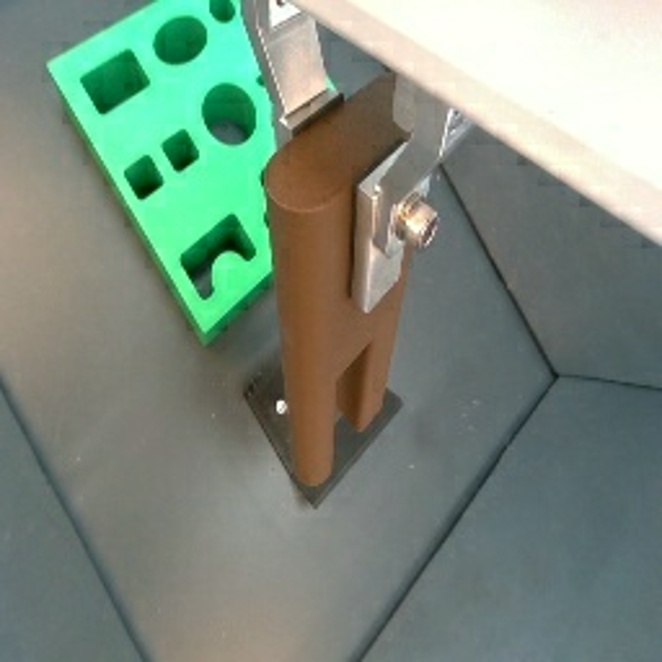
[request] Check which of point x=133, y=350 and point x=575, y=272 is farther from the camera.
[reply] Point x=575, y=272 is more distant.
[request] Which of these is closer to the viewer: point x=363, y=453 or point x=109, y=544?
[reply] Point x=109, y=544 is nearer the lens.
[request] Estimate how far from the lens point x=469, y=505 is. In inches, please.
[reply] Around 17.8 in.
